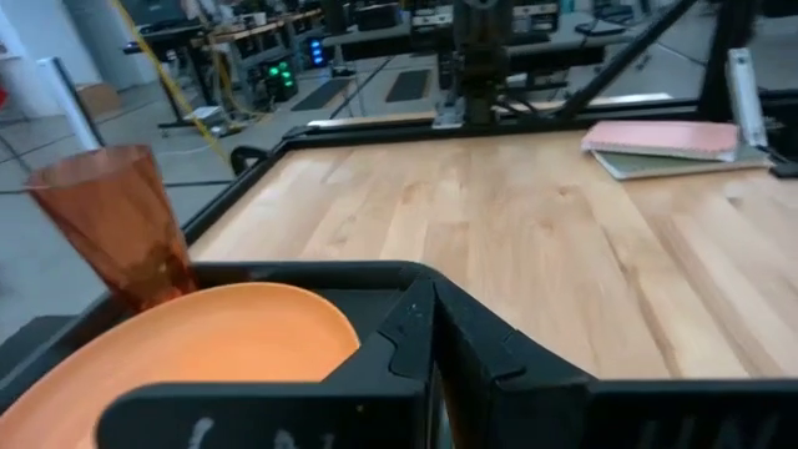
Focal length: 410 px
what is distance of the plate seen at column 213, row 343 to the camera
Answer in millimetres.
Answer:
Close to 363 mm.
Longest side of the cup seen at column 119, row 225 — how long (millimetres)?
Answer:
It measures roughly 147 mm.
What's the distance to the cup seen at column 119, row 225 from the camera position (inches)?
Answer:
Around 12.9 in.
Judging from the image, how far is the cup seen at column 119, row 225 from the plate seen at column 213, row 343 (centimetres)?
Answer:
It comes to 12.8 cm.
